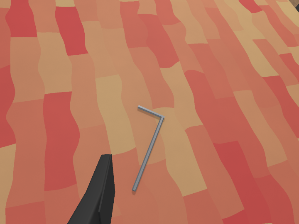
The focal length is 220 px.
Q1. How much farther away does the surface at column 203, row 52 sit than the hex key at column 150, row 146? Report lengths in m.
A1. 0.077 meters

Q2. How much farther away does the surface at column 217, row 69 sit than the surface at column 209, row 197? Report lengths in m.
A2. 0.076 meters

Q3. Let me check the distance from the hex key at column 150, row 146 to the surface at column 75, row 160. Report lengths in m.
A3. 0.063 meters

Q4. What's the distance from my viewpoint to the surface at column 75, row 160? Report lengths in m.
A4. 0.179 meters

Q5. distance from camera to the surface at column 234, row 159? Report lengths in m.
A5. 0.207 meters

